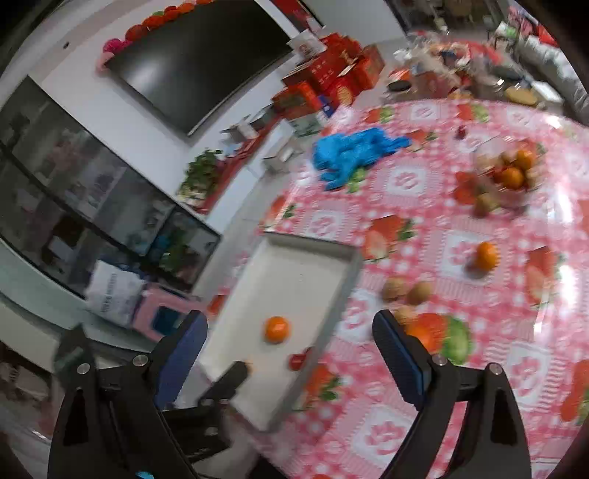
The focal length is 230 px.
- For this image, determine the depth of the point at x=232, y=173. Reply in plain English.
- 1.597 m.
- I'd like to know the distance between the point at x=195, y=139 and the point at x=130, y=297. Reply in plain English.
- 1.309 m or so.
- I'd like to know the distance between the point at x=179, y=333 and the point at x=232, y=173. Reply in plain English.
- About 1.678 m apart.
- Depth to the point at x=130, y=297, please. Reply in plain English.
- It's roughly 1.008 m from the lens.
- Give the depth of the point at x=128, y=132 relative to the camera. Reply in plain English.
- 1.197 m, roughly.
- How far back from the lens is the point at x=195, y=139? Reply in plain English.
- The camera is 1.579 m from the point at x=195, y=139.
